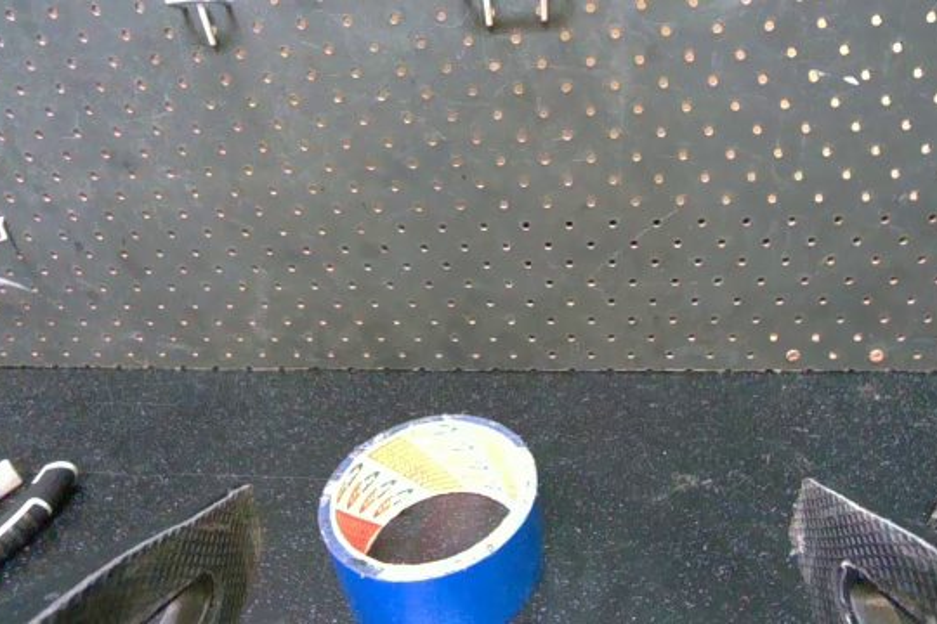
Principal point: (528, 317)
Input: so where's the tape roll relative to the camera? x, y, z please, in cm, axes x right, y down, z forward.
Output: -5.1, 9.7, 29.7
